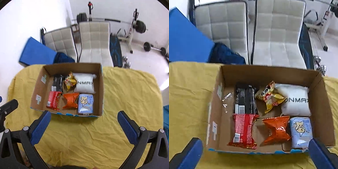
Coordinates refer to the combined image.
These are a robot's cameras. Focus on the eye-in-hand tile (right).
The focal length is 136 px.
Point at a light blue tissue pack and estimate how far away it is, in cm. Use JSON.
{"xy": [301, 129], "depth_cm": 38.8}
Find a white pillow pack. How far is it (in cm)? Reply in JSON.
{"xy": [296, 99], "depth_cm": 41.2}
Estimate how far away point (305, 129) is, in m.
0.39
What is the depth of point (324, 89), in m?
0.39
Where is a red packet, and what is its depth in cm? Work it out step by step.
Pixel: (243, 130)
Endpoints: (242, 147), (246, 113)
Size in the image = sqrt((246 - 242)^2 + (147 - 113)^2) = 34 px
True size ≈ 10.3 cm
Distance from the camera = focal length * true size / size in the image = 136 * 10.3 / 34 = 41.2 cm
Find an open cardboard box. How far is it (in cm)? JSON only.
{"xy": [324, 108], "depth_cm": 38.5}
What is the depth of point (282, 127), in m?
0.38
